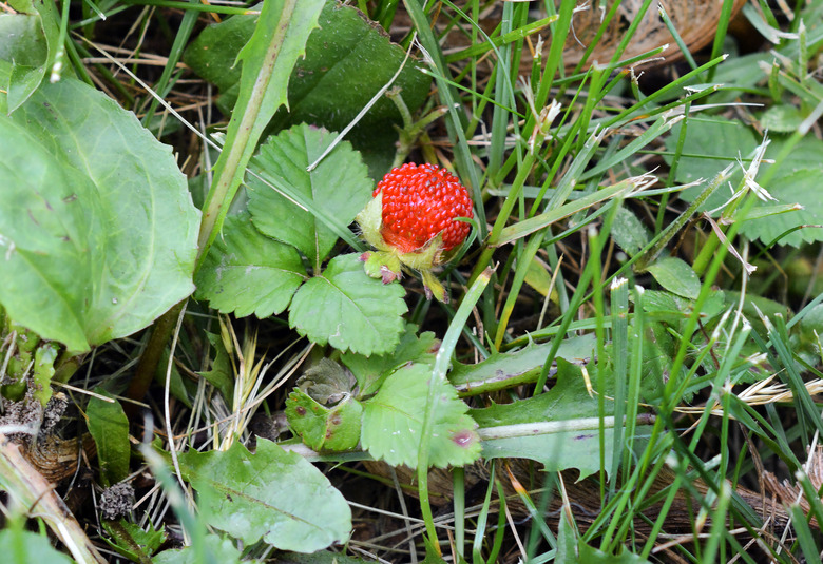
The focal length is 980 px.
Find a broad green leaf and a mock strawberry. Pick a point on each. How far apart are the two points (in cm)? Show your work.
Broad green leaf: at (268, 497), depth ≈ 11.4 cm
Mock strawberry: at (415, 222), depth ≈ 12.0 cm
Gap in the image plane ≈ 3.7 cm
Depth gap = 12.0 − 11.4 = 0.6 cm
Distance = √(gap in the image plane² + depth gap²) = √(3.7² + 0.6²) = 3.7 cm
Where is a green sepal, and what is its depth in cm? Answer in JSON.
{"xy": [372, 222], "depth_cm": 12.2}
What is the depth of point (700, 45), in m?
0.152
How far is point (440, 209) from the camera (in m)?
0.120
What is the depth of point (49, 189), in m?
0.105
